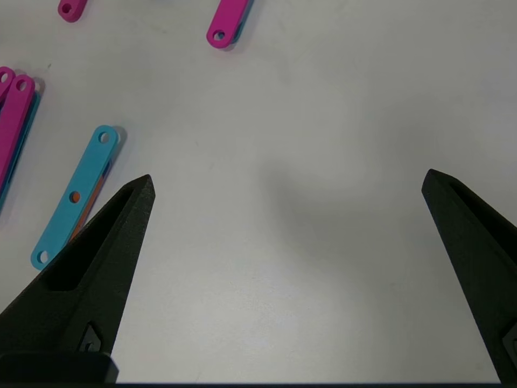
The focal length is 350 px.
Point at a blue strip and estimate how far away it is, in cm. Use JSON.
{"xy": [92, 167], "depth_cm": 26.4}
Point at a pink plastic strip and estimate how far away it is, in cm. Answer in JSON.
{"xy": [20, 93], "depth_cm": 28.2}
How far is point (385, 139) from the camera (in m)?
0.246
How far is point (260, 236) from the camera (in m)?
0.249
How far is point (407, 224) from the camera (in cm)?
23.6
